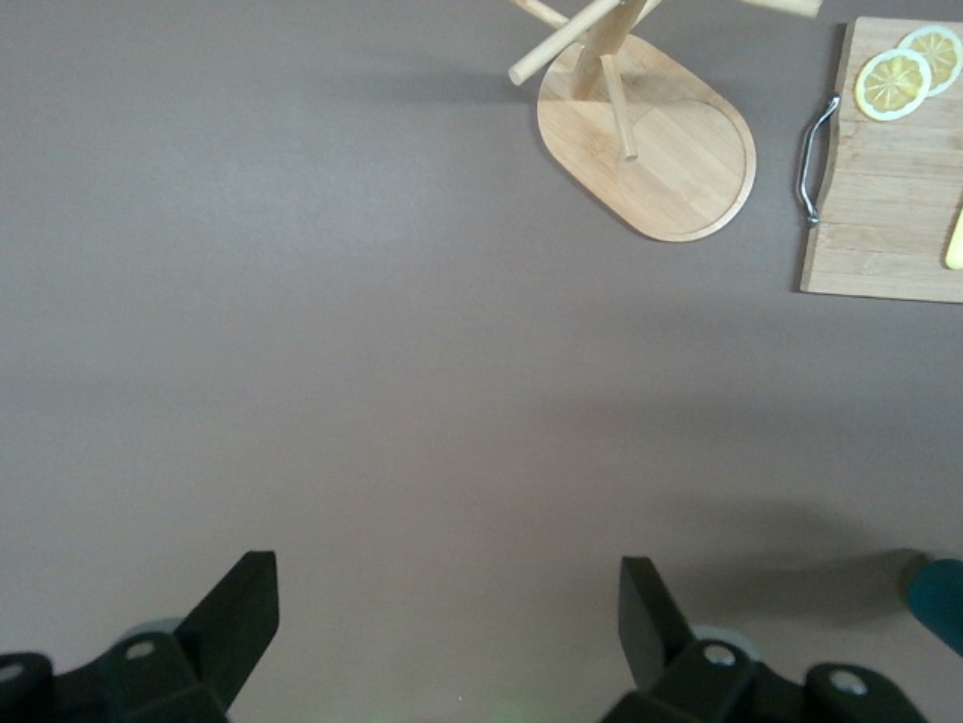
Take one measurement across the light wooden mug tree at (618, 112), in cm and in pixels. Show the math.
Actual span ~ 13.8 cm
Opposite edges: (555, 156), (682, 68)
Span in the image = sqrt((682 - 555)**2 + (156 - 68)**2) = 155 px
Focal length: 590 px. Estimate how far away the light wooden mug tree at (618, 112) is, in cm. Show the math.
Depth = focal length * actual span / span in the image = 590 * 13.8 / 155 = 52.5 cm
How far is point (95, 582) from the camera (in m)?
0.659
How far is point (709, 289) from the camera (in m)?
0.570
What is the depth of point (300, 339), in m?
0.593
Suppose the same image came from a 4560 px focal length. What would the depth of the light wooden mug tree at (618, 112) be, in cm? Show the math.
Depth = focal length * actual span / span in the image = 4560 * 13.8 / 155 = 406.0 cm
